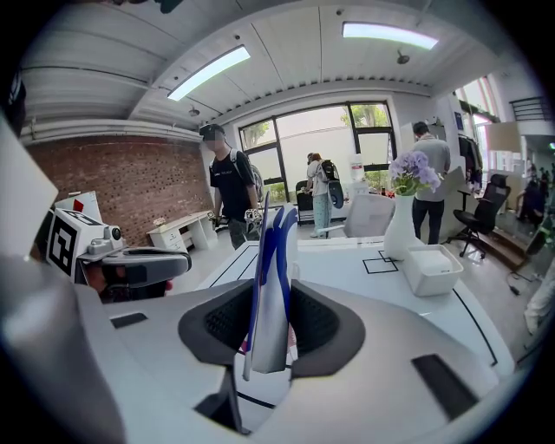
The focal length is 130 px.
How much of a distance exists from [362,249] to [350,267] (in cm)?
11.5

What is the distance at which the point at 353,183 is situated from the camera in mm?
2092

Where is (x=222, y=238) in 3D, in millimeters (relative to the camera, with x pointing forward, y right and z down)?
(3112, -1298, 514)

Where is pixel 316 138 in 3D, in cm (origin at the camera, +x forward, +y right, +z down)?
(258.1, 93.3, -175.1)

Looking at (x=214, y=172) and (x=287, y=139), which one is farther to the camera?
(x=287, y=139)

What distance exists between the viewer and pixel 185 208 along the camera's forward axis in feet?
8.728

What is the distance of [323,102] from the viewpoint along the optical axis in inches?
85.22

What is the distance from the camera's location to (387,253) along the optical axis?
1.137ft

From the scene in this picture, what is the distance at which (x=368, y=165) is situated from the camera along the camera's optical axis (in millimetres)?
2442

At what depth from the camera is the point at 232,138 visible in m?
2.788

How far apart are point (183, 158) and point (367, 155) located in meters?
4.194

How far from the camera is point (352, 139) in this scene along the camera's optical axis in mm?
2352

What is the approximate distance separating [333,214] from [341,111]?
2302 millimetres

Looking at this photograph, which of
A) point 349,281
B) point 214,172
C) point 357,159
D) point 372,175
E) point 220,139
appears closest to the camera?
point 349,281

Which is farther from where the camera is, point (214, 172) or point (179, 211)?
point (179, 211)

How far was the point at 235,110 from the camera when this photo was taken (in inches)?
95.08

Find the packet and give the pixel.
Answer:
(270, 259)

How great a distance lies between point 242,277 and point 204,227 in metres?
2.670
